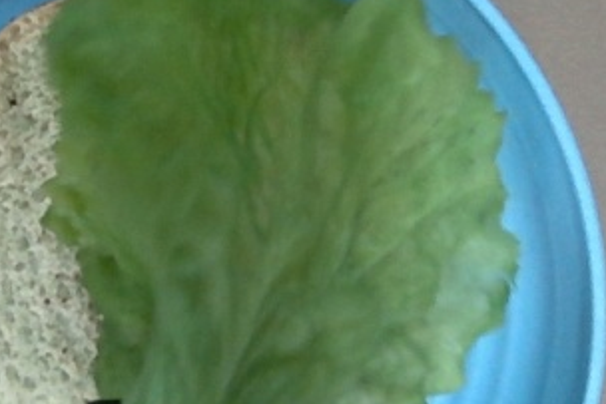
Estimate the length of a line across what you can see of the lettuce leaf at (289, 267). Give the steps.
Physical size ≈ 7.9 cm
Edge pixels: (86, 290), (516, 242)
Apparent size = √((516 - 86)² + (290 - 242)²) = 433 px
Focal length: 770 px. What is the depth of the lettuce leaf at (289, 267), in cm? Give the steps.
Distance from the camera = focal length · physical size / apparent size = 770 · 7.9 / 433 = 14.0 cm
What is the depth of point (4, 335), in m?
0.154
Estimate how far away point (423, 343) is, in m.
0.140
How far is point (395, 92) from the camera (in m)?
0.134
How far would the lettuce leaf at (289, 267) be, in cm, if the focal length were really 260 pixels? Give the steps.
Distance from the camera = focal length · physical size / apparent size = 260 · 7.9 / 433 = 4.7 cm
